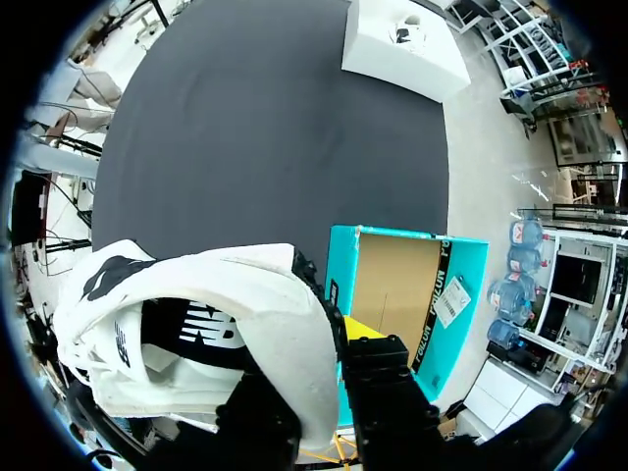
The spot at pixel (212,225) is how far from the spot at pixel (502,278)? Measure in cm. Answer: 253.3
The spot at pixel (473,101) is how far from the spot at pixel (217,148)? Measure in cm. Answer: 242.4
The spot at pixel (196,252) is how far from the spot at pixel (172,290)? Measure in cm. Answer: 36.0
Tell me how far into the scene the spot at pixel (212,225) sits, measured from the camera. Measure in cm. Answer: 36.2
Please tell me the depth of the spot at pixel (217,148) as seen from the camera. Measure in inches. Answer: 13.7
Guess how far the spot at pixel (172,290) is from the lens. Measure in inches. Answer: 2.5
